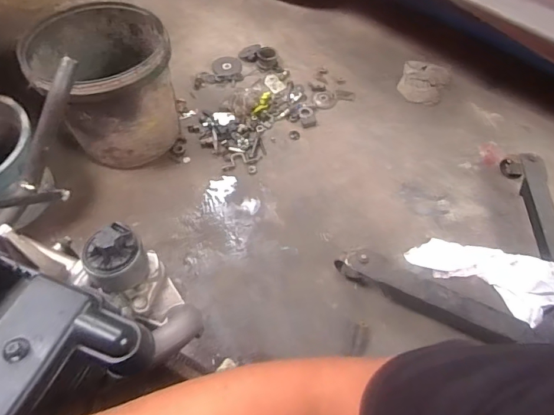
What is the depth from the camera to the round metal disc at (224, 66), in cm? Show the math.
Edges: (210, 67), (242, 67)
True span across the view ≈ 10.4 cm
Span in pixels = 242 − 210 = 32 px
Focal length ≈ 430 px
Distance from the camera = focal length × true span ÷ span in pixels = 430 × 10.4 ÷ 32 = 139.8 cm
